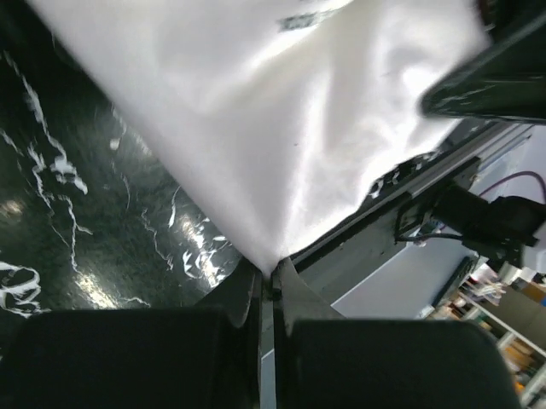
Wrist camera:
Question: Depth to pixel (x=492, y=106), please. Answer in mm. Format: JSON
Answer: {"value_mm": 198}

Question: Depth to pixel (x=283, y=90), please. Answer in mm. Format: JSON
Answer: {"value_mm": 184}

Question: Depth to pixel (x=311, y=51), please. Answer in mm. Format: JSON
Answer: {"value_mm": 186}

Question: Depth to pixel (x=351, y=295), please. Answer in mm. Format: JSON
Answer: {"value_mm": 531}

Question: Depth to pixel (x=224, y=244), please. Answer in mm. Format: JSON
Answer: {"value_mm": 304}

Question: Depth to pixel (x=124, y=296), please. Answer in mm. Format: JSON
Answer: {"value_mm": 266}

